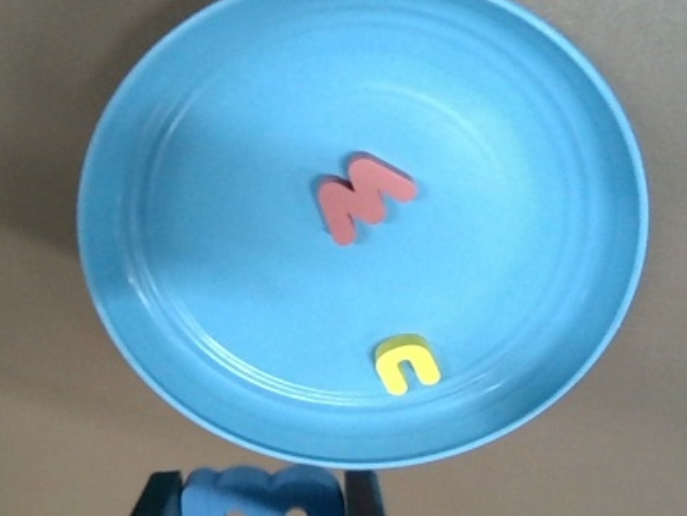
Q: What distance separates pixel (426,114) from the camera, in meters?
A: 0.234 meters.
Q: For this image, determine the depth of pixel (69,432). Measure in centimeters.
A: 31.7 centimeters.
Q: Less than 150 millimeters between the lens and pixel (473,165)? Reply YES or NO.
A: NO.
